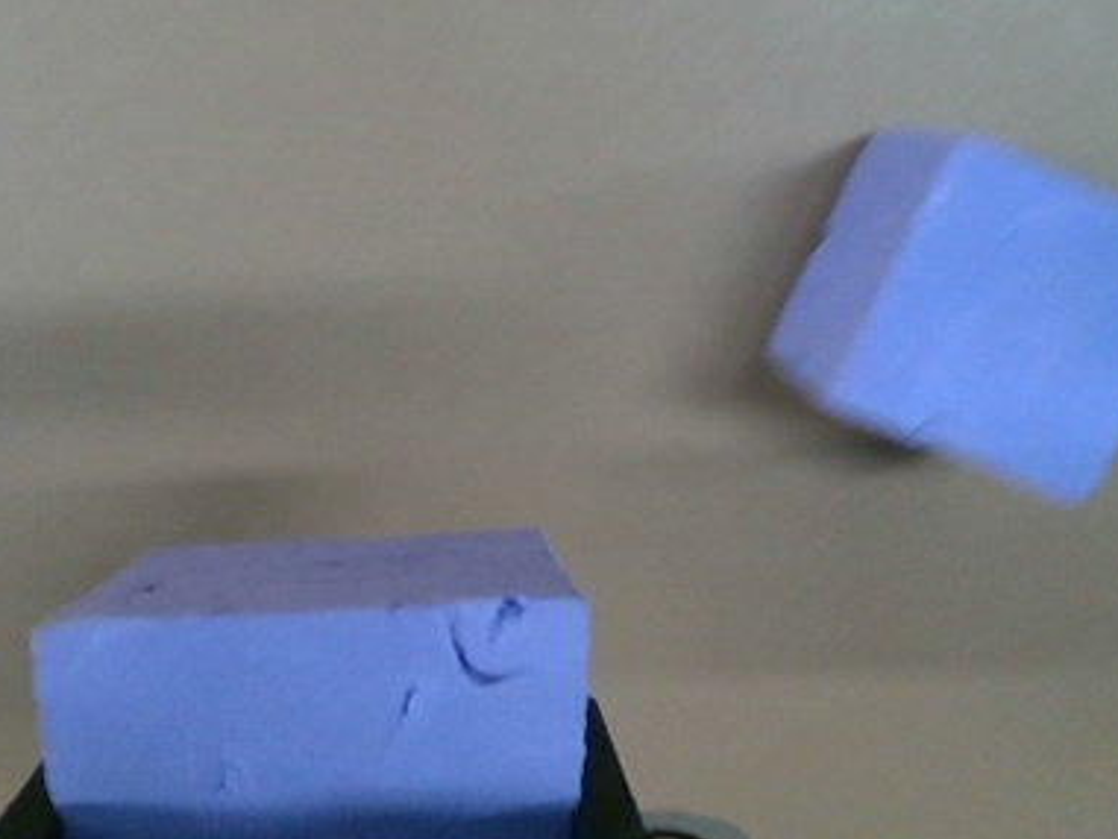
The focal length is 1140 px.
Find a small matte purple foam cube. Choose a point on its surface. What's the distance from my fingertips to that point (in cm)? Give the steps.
Where the fingertips would meet: pixel (340, 740), depth ≈ 16.4 cm
Small matte purple foam cube: pixel (312, 746), depth ≈ 12.4 cm
Forward = object depth − fingertip depth = 12.4 − 16.4 = -4.0 cm
Right of the fingertips ≈ 0.0 cm
Down from the fingertips ≈ -1.4 cm
Distance = √(forward² + right² + down²) = √((-4.0)² + 0.0² + (-1.4)²) = 4.2 cm
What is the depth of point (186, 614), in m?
0.126
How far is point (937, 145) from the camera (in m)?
0.230
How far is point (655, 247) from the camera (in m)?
0.290
